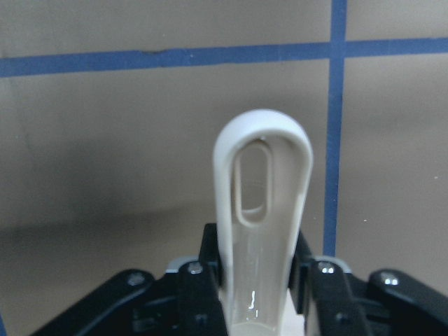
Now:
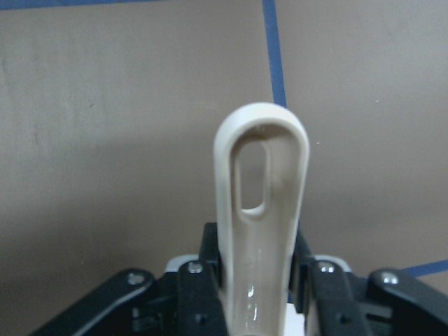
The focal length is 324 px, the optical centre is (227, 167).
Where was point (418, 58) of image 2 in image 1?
out of view
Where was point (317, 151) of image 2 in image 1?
[366, 233]
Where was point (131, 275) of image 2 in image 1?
on the gripper
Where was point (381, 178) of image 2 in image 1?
[428, 259]
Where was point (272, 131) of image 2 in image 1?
moved
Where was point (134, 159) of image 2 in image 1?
[170, 243]
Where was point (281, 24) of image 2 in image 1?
[349, 90]
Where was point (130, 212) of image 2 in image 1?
hidden
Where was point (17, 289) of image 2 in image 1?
out of view
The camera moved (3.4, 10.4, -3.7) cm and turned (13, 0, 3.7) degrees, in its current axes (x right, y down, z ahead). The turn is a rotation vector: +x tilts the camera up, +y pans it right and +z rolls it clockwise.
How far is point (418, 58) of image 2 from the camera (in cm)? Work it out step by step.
In image 1: out of view, so can't triangulate
Depth ≈ 26.6 cm
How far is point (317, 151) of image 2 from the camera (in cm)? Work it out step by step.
In image 1: (366, 233)
Lens distortion: small
Without the rotation = (366, 233) rotated by (-13, 0, -3.7) degrees = (383, 305)
Parallax in y = 305 - 151 = 154 px
Pixels from centre = 305 - 167 = 138 px
Depth = (focal length * move down - pixels from centre * move ahead) / parallax = (324 * 10.4 - 138 * (-3.7)) / 154 = (3369.6 - (-510.6)) / 154 = 3880.2 / 154 = 25.2 cm
